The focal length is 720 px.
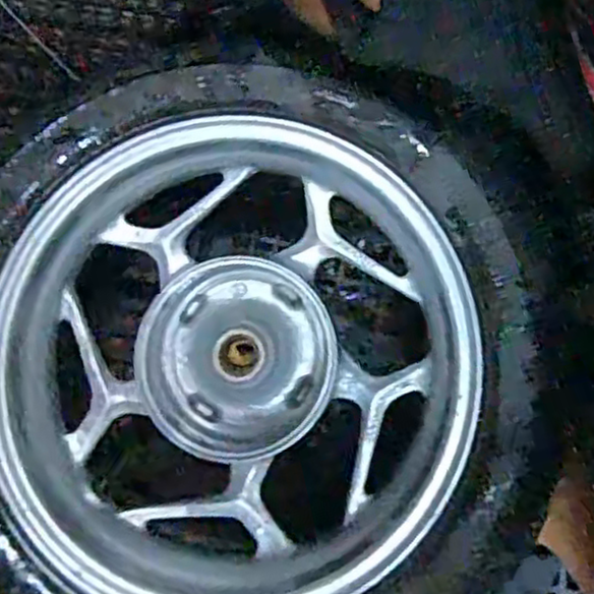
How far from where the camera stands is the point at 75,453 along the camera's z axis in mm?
580

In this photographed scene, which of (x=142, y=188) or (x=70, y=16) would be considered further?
(x=142, y=188)

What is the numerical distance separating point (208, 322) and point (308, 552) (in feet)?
0.626

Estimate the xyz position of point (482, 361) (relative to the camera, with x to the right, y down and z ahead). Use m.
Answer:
(0.134, 0.046, 0.526)

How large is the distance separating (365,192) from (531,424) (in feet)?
0.667

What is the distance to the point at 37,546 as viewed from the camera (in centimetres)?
54.4

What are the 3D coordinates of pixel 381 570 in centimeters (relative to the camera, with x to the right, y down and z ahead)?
(5.9, 18.3, 52.4)

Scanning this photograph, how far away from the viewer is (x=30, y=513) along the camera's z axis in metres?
0.552

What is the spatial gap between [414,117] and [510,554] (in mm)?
298

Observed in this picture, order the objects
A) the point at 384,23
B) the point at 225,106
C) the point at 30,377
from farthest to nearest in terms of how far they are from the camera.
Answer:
the point at 30,377 → the point at 225,106 → the point at 384,23

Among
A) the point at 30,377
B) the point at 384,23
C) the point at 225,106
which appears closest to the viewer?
the point at 384,23

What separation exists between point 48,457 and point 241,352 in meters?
0.163

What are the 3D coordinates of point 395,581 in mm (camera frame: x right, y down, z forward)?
(68, 189, 521)

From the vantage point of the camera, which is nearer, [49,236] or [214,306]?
[49,236]

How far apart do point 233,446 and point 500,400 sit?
21.6cm

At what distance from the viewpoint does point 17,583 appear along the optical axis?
53.4 centimetres

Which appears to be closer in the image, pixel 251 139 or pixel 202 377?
pixel 251 139

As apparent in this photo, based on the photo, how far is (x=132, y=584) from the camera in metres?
0.544

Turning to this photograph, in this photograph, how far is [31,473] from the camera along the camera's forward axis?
57.2cm

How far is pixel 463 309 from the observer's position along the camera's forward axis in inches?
20.99

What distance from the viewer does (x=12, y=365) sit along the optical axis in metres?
0.576

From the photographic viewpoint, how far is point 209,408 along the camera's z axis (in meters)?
0.610

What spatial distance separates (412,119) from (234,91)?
0.136 m
